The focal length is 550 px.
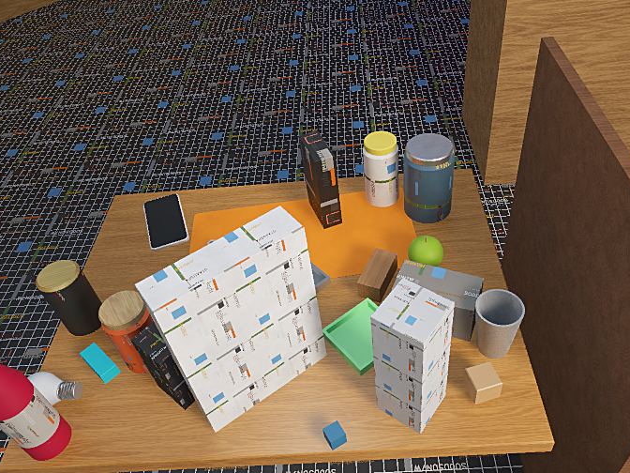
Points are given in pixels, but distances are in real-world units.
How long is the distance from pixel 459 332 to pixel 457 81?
1.972 m

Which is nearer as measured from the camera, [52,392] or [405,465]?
[52,392]

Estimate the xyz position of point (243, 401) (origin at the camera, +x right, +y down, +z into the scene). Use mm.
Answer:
(-100, 230, 774)

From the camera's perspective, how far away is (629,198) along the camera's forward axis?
0.662 meters

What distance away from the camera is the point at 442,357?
0.678 meters

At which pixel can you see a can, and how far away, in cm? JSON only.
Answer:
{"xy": [70, 297], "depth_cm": 86.3}

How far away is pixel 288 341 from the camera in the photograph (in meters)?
0.761

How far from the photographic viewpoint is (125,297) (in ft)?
2.650

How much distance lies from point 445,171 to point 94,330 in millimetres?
647

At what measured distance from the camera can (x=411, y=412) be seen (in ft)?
2.335

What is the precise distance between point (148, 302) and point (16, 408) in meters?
0.257

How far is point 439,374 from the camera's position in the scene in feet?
2.287

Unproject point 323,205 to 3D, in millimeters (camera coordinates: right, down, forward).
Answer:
(17, -56, 1004)

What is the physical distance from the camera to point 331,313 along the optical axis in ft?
2.950

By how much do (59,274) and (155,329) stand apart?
0.210 m

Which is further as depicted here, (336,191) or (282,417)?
(336,191)

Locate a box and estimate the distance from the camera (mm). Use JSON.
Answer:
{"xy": [99, 362], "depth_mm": 859}

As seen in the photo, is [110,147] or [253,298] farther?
[110,147]

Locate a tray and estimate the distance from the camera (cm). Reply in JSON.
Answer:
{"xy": [353, 336], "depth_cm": 85.9}

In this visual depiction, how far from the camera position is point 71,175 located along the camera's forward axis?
7.659 ft

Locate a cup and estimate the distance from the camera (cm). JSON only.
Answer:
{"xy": [498, 313], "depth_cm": 80.4}
